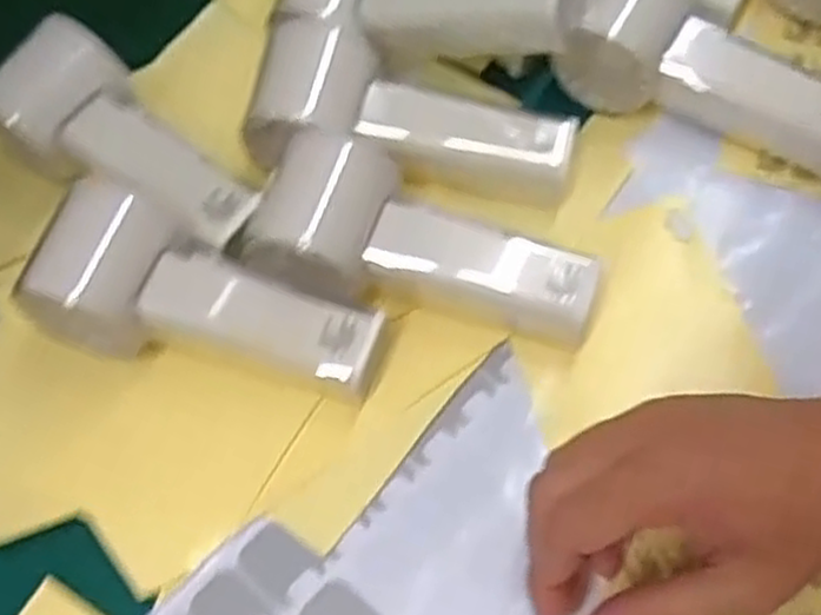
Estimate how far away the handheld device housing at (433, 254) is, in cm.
38.7
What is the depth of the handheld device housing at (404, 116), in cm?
41.6
